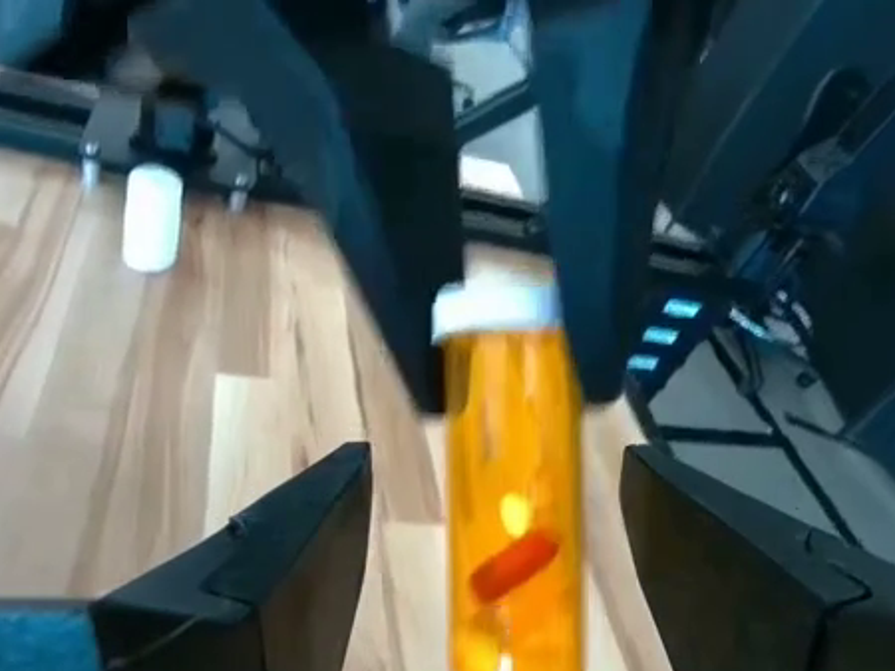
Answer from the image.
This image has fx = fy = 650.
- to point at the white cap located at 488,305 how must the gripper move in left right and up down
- left by 4 mm, up by 30 mm
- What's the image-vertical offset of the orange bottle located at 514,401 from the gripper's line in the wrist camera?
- up by 18 mm
